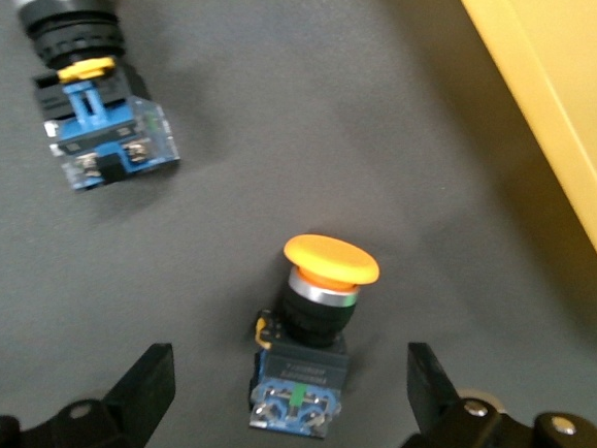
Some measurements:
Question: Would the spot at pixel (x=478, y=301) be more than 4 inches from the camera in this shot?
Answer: yes

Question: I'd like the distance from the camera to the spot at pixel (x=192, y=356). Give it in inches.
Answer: about 7.3 inches

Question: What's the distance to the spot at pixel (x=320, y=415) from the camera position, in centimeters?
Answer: about 16.6 centimeters

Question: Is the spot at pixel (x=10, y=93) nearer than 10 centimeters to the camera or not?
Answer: no

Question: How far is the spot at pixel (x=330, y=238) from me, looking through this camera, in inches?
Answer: about 6.8 inches

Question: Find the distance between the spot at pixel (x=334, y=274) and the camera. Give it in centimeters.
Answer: about 14.7 centimeters

